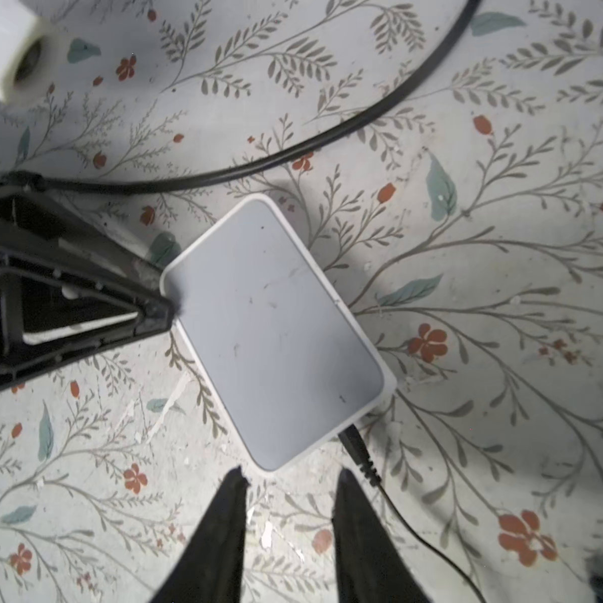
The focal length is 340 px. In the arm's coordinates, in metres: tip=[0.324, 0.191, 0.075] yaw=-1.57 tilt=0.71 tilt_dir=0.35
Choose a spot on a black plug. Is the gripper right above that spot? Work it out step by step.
Black plug: at (357, 450)
Spot straight below the gripper: (317, 451)
Offset right in the picture ≈ 0.015 m
Offset up in the picture ≈ -0.001 m
Picture right, in the arm's axes = (cos(yaw), sin(yaw)) = (cos(-1.57), sin(-1.57)) = (0.001, -1.000)
Picture up, in the arm's axes = (-sin(yaw), cos(yaw)) = (1.000, 0.001)
Move = offset right × picture right + offset up × picture up = 0.015 × (0.001, -1.000) + (-0.001) × (1.000, 0.001) = (-0.001, -0.015) m
Target = tip + move = (0.324, 0.191) + (-0.001, -0.015) = (0.323, 0.176) m
Distance to move = √((-0.001)² + (-0.015)²) = 0.015 m
Lined up (within 0.02 m)? 0.015 < 0.02, so yes
